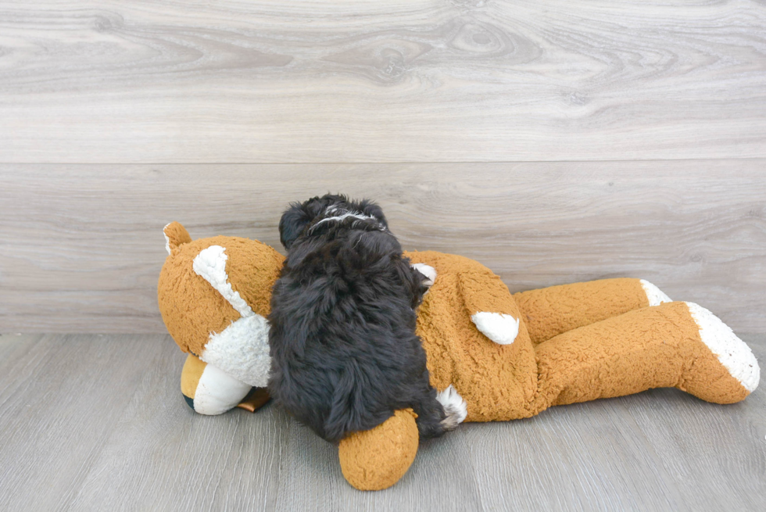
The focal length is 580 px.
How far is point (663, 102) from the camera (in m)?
0.873
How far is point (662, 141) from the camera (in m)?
0.888
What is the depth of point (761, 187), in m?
0.912
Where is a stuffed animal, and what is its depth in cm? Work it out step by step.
Position in the image: (458, 345)
Edges: (167, 326), (753, 359)
Size in the image = √((753 - 167)² + (359 - 326)²) = 587 px
True size ≈ 77.4 cm
Distance from the camera = focal length × true size / size in the image = 580 × 77.4 / 587 = 76.5 cm
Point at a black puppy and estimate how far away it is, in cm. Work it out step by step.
Position in the image: (351, 324)
Edges: (316, 197), (377, 424)
Size in the image = √((377 - 316)² + (424 - 197)²) = 235 px
True size ≈ 27.0 cm
Distance from the camera = focal length × true size / size in the image = 580 × 27.0 / 235 = 66.6 cm
